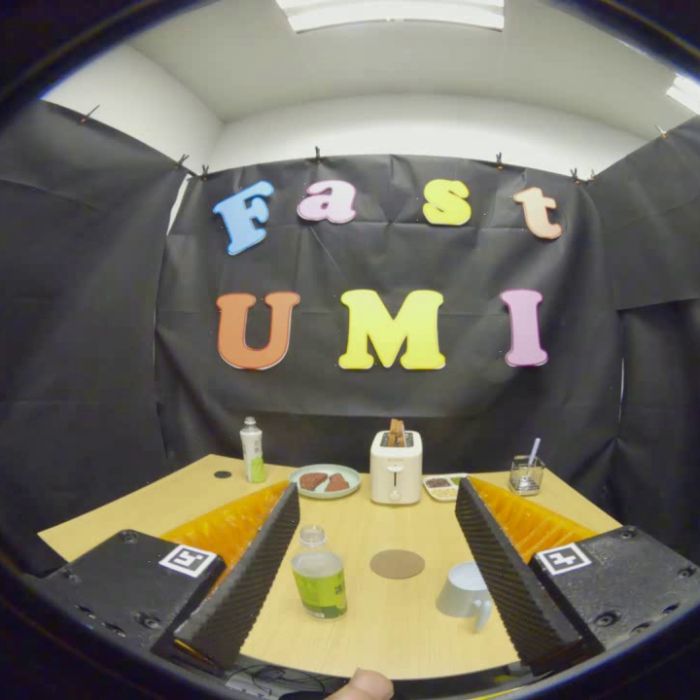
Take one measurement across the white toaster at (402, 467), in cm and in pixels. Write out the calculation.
Actual size ~ 12.5 cm
Edges: (369, 467), (422, 467)
Apparent size = 422 - 369 = 53 px
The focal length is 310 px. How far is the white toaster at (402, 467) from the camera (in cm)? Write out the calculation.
Depth = focal length * actual size / apparent size = 310 * 12.5 / 53 = 73.1 cm
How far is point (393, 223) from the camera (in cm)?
108.0
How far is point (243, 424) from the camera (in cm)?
101.6
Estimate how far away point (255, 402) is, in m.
1.018
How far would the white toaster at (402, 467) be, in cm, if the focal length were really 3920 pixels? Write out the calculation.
Depth = focal length * actual size / apparent size = 3920 * 12.5 / 53 = 924.5 cm
